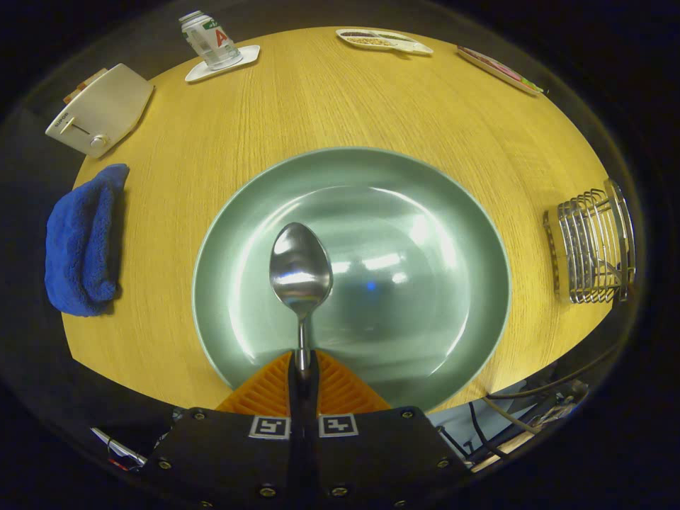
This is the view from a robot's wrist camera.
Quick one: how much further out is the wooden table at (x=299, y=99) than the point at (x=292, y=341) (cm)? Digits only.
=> 4
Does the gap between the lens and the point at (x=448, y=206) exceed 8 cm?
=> Yes.
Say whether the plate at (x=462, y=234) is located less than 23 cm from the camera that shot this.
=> Yes.
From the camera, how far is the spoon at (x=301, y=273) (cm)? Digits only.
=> 14
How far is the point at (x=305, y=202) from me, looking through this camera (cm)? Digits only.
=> 15
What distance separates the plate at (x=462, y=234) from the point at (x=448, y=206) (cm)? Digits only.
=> 2
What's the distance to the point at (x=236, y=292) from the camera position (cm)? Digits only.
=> 14
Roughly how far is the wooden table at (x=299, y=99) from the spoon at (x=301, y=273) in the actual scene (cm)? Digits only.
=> 20
